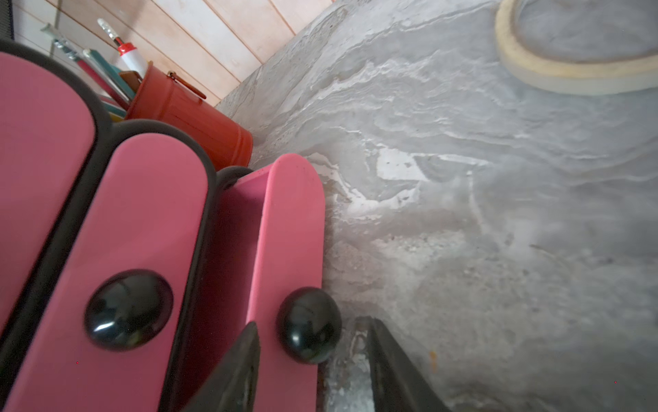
When the bottom drawer seen at <288, 232> and the black knob seen at <307, 332> are compared by distance to the camera, the closer is the black knob.
As for the spot at pixel <580, 338> and the spot at pixel <307, 46>, the farther away is the spot at pixel <307, 46>.
Between the spot at pixel <137, 32> and the spot at pixel <112, 170>, the one lying at greater depth is the spot at pixel <137, 32>.
The spot at pixel <524, 86> lies at roughly 114 mm from the camera.
The spot at pixel <93, 160> has a depth from the camera of 113 mm.
A straight line from the bottom drawer seen at <288, 232> to the spot at pixel <93, 160> would be 101 mm long.
By my estimate, the spot at pixel <568, 150> is 96 mm from the camera.
